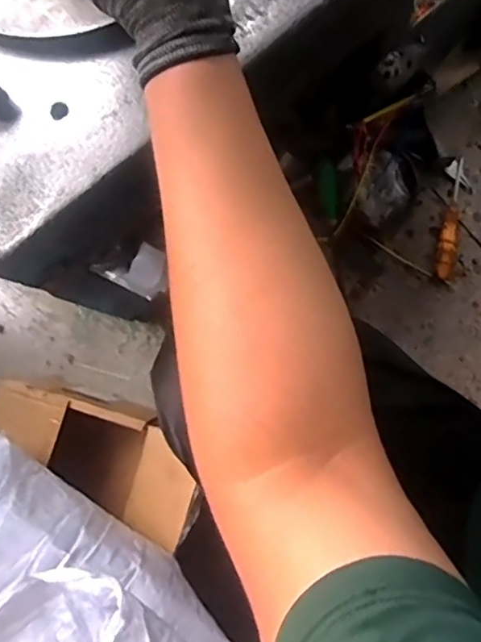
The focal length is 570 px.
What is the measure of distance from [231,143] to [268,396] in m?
0.13

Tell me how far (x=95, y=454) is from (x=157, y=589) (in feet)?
0.62

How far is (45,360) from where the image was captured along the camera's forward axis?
2.840 ft

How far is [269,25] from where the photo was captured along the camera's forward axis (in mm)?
422

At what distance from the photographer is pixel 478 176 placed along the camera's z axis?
836mm

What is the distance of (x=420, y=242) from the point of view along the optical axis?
2.743 feet

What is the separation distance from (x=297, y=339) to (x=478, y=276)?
0.62m

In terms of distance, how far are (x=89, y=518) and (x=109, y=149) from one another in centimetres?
38.0

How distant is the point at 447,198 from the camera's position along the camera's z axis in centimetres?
84.5

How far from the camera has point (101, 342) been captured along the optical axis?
865 mm

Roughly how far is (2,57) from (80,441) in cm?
44.6

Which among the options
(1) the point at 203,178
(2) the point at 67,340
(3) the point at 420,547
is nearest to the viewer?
(3) the point at 420,547

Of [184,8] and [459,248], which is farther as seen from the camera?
[459,248]

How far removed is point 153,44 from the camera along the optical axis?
307 mm

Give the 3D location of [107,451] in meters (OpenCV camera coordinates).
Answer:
(-0.158, 0.154, 0.728)

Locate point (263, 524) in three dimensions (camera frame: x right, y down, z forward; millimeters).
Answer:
(12, 94, 281)

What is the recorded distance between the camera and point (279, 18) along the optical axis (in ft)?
1.38

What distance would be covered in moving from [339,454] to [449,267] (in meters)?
0.58

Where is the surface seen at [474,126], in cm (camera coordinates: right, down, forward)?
(36.8, -30.5, 84.9)

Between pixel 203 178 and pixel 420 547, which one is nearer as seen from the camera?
pixel 420 547

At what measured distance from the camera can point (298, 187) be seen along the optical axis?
2.530 feet

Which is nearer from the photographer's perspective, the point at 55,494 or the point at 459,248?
the point at 55,494

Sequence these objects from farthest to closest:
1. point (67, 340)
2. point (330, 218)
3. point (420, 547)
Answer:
point (67, 340) > point (330, 218) > point (420, 547)
